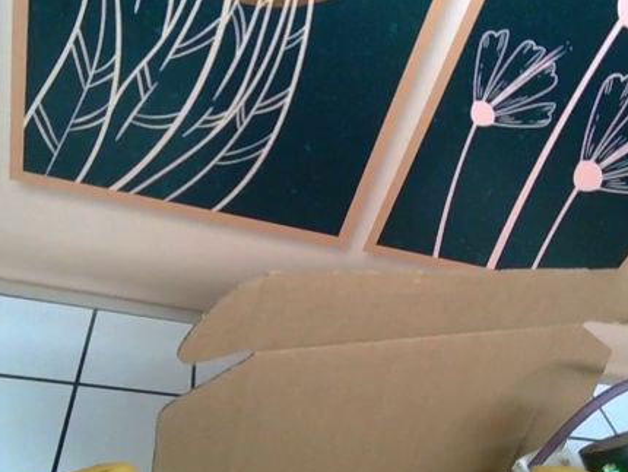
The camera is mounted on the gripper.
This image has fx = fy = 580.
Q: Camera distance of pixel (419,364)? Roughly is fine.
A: 34 cm.
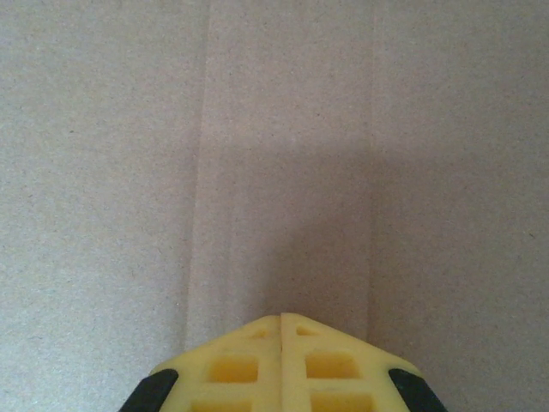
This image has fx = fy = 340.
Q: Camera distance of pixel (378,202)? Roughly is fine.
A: 10 cm.
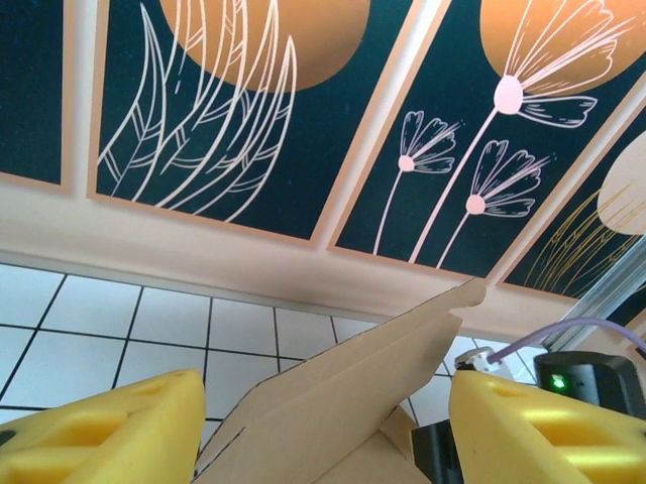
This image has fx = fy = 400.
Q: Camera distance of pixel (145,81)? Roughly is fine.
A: 46 cm.
